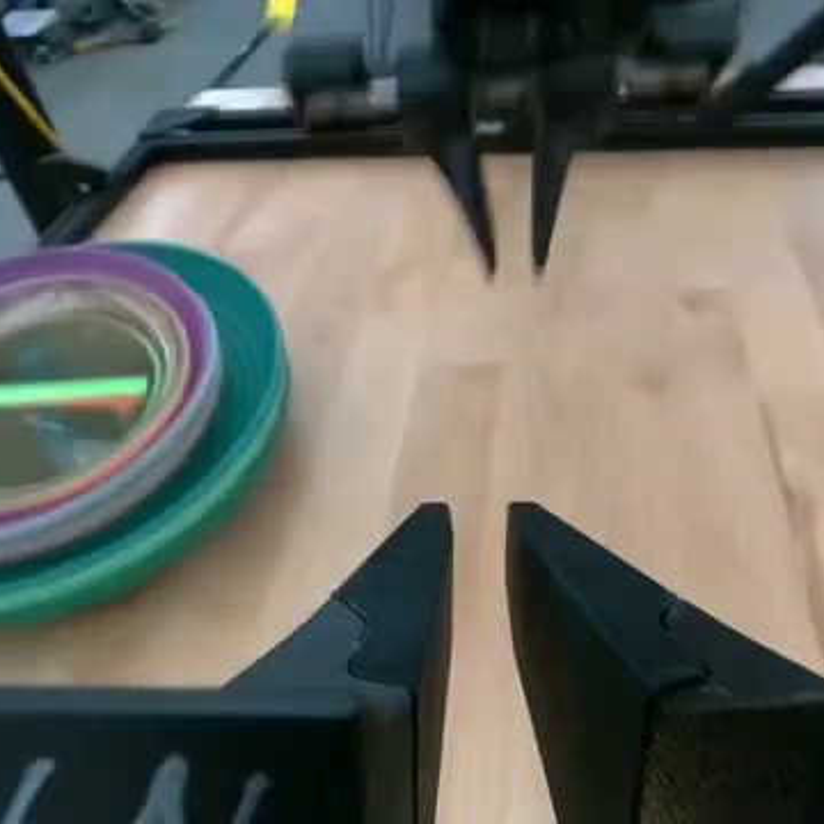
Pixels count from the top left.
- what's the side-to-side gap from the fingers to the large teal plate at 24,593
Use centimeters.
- Left by 16.8 centimeters
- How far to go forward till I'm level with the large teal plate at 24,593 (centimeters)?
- 16.2 centimeters
